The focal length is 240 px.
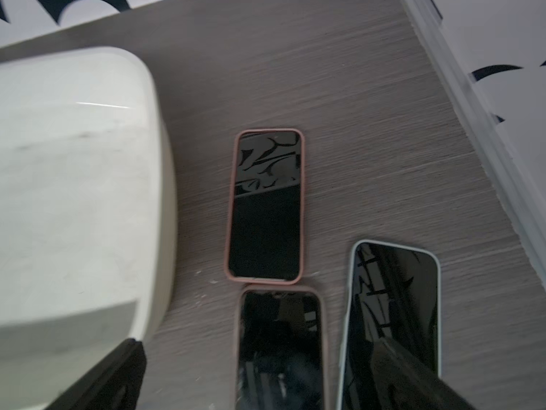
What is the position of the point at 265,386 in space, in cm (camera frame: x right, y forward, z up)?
(-0.7, 20.4, -14.4)

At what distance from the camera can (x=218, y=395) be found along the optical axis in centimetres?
20.8

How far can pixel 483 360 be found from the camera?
0.20 m

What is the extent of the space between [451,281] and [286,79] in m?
0.27

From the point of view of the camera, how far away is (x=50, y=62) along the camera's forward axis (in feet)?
0.80

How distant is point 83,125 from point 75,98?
0.03m

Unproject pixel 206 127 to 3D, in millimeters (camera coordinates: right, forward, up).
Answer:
(-81, 295, 88)

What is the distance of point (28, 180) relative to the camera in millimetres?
288

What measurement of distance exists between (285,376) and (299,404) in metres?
0.02

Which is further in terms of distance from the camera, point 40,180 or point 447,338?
point 40,180

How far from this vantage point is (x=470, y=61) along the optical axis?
0.968 ft

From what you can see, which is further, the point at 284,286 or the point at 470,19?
the point at 470,19

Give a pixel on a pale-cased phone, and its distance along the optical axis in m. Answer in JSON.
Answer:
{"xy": [393, 311], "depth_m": 0.212}

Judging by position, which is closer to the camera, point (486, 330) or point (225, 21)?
point (486, 330)

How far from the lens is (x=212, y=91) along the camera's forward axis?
0.31m

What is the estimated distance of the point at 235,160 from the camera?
274 mm

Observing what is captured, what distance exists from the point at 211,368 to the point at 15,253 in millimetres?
257

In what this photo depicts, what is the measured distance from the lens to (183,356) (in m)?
0.22
